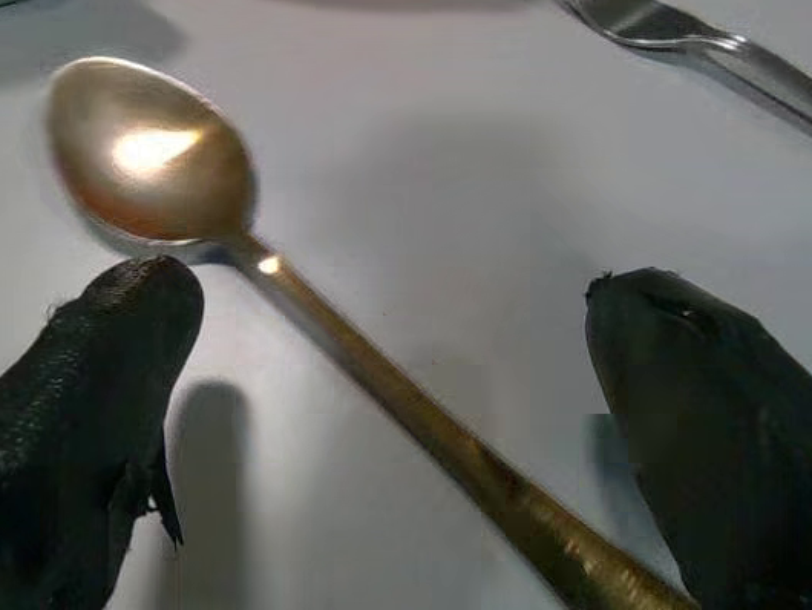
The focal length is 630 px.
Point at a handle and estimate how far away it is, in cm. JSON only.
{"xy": [774, 77], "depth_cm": 16.6}
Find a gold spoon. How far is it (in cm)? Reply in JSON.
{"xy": [152, 161], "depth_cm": 13.9}
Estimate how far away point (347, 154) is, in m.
0.158
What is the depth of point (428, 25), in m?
0.186
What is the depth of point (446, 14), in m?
0.189
